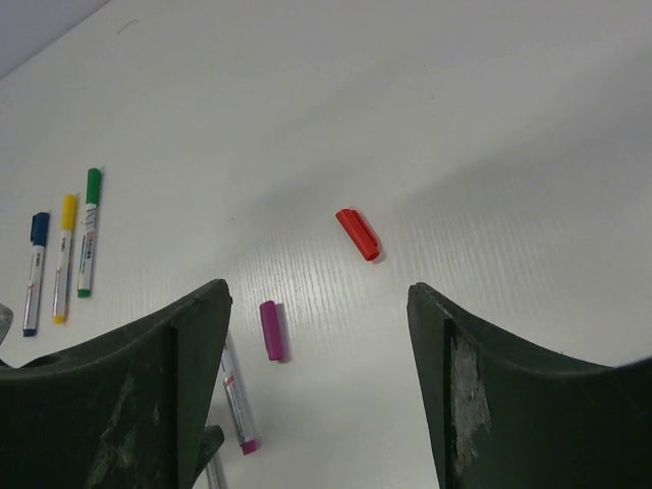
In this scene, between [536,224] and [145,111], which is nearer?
[536,224]

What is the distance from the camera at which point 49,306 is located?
0.416 metres

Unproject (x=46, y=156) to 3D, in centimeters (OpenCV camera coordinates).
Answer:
(-35.9, -10.7, 49.5)

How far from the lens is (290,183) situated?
1.061 ft

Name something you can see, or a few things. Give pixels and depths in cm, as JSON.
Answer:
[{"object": "magenta cap", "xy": [271, 329], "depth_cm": 28.8}, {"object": "red cap", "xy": [357, 234], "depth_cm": 27.8}, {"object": "magenta-ended pen", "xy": [236, 408], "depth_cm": 28.5}]

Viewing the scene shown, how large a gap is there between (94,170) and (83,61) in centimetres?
19.2

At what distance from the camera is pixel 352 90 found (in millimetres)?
321

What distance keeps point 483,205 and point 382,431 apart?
0.509 feet

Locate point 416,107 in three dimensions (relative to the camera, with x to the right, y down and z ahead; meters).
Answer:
(0.060, -0.098, 0.293)

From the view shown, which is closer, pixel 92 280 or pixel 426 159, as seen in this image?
pixel 426 159

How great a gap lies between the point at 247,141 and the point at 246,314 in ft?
0.503

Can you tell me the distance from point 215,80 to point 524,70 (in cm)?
28.1

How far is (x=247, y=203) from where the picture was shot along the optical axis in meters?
0.337

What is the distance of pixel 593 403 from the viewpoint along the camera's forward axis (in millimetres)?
47

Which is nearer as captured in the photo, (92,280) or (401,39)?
(401,39)

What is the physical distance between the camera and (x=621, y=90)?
23.7 centimetres

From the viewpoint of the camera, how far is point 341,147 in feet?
1.023

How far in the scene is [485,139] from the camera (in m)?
0.265
